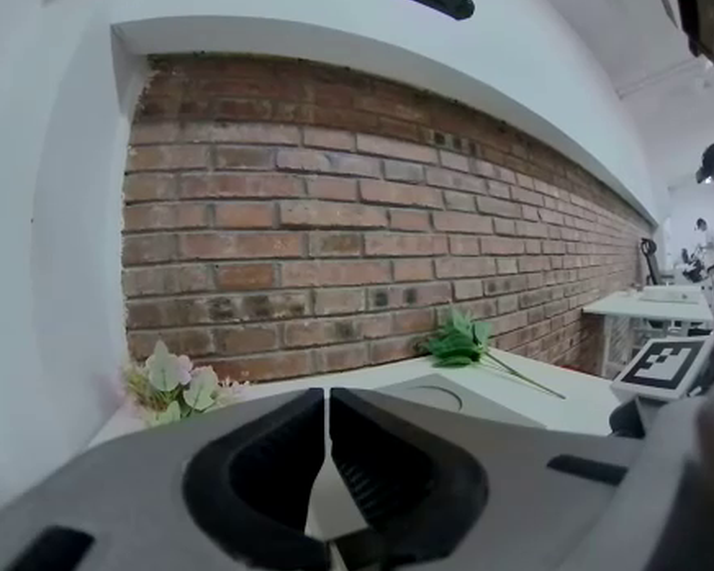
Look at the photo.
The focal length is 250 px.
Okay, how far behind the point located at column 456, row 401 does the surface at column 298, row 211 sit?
170 mm.
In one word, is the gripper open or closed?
Closed
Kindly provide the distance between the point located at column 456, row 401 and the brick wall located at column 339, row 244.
346 mm.
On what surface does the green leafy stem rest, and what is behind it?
The green leafy stem rests on a white surface in front of the brick wall.
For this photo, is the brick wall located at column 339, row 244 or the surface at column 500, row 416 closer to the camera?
The surface at column 500, row 416.
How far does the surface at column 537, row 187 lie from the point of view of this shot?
823 mm.
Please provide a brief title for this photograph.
Gripper Facing a Brick Wall
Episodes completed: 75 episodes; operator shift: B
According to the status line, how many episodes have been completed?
75 episodes
